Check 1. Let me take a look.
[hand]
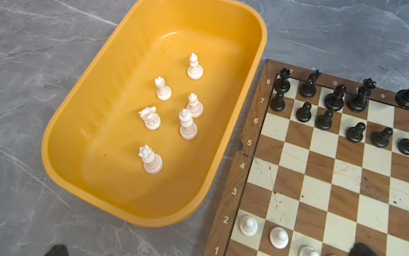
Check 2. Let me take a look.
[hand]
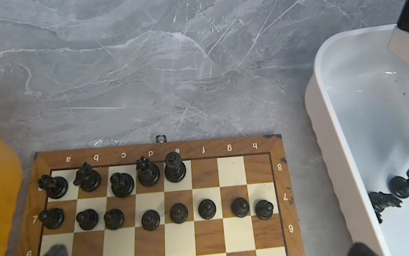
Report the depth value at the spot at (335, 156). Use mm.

255 mm

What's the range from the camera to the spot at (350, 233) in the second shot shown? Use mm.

270 mm

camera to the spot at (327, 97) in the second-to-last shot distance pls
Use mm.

310 mm

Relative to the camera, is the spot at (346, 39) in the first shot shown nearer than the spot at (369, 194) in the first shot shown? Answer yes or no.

no

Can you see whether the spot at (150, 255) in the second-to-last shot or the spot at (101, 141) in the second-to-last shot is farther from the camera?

the spot at (101, 141) in the second-to-last shot

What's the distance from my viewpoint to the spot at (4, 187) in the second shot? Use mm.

239 mm

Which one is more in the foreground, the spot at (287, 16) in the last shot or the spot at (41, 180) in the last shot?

the spot at (41, 180) in the last shot

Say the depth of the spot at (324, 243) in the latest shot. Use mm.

271 mm

